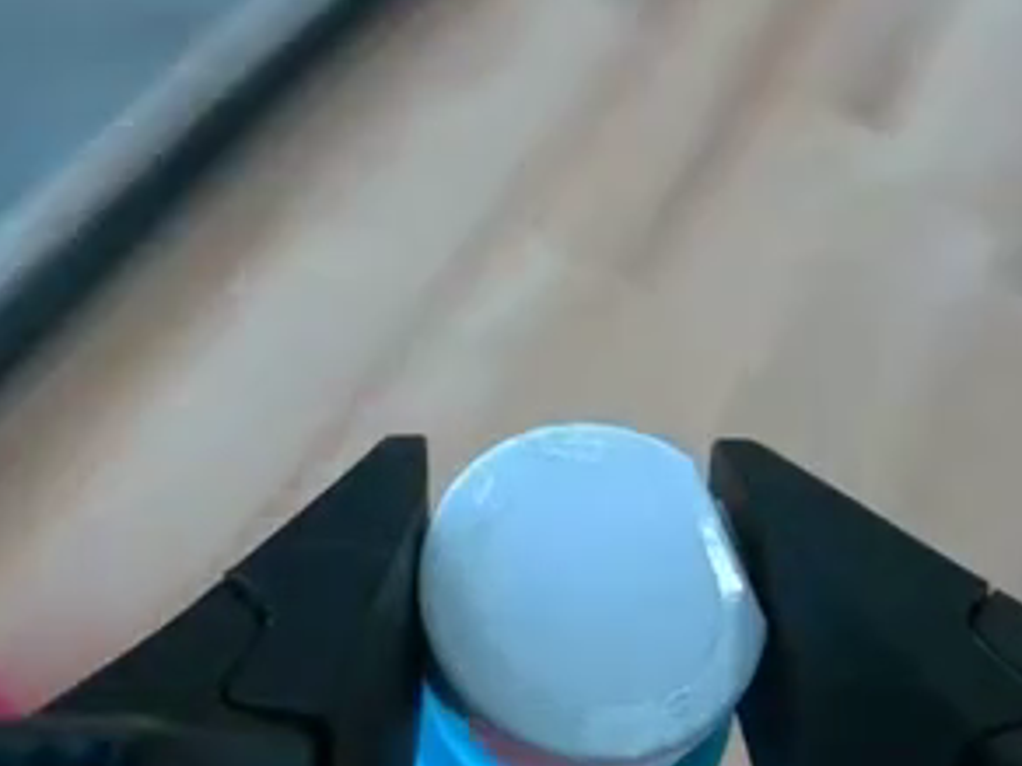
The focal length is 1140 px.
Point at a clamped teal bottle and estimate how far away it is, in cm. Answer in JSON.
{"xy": [565, 676], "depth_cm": 8.2}
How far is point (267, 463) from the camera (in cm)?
32.6
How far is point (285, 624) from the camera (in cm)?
7.0
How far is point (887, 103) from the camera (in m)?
0.415
